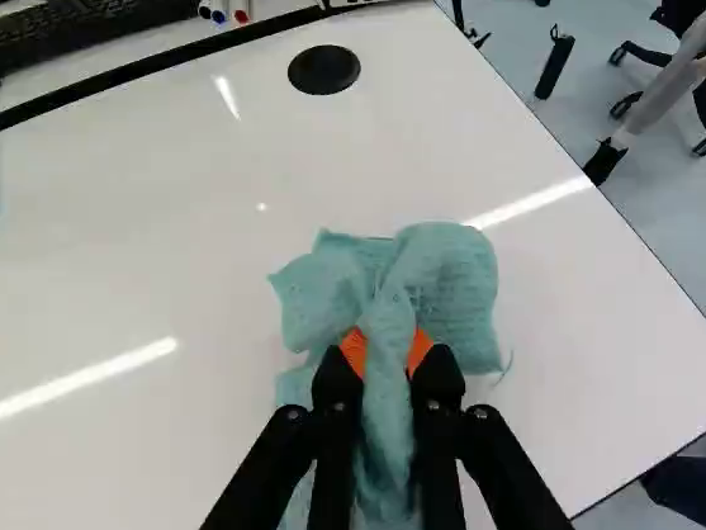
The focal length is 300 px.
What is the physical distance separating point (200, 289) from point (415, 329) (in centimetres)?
22.4

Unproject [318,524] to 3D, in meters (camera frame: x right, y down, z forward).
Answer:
(-0.010, 0.075, 0.083)

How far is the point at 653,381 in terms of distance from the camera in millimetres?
209

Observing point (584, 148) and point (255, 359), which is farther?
point (584, 148)

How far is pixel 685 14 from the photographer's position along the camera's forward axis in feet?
3.154

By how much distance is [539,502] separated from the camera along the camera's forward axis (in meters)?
0.081

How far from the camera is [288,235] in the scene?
0.302 m

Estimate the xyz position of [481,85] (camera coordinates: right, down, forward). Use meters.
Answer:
(0.154, -0.214, 0.362)

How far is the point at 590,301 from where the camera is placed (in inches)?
9.52

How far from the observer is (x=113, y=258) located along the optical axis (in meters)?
0.310

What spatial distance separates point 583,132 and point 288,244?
5.384 ft

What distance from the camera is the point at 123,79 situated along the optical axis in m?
0.425

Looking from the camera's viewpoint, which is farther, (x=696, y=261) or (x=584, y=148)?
(x=584, y=148)

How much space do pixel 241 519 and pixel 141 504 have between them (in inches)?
7.85

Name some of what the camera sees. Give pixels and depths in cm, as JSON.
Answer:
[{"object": "black round disc", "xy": [325, 69], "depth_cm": 39.7}, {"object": "bunched towel", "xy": [451, 288], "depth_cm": 14.6}, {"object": "tabletop", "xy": [157, 236], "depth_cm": 31.6}]

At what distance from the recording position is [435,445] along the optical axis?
0.098 metres

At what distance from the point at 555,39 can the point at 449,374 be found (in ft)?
5.524

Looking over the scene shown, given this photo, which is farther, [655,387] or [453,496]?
[655,387]
